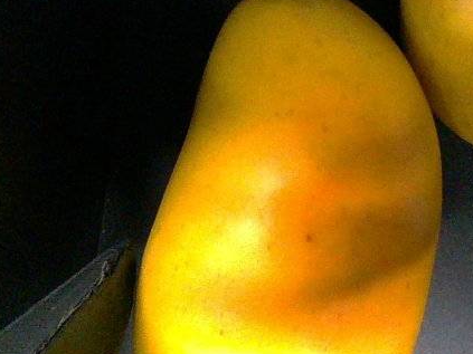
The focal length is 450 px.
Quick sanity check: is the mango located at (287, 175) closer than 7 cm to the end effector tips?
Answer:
yes
